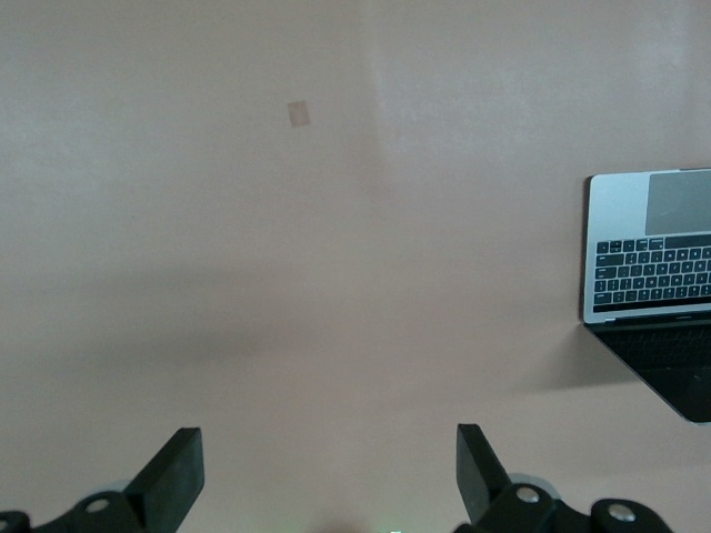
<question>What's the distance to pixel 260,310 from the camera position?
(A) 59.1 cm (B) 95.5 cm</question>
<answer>(A)</answer>
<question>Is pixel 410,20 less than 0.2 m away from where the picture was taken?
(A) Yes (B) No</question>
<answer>(B)</answer>
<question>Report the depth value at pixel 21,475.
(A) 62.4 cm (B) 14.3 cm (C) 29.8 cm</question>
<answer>(A)</answer>
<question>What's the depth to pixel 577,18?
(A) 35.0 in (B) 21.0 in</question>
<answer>(B)</answer>
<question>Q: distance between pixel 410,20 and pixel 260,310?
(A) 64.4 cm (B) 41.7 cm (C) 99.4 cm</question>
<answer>(B)</answer>
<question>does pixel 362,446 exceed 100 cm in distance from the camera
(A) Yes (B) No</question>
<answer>(B)</answer>
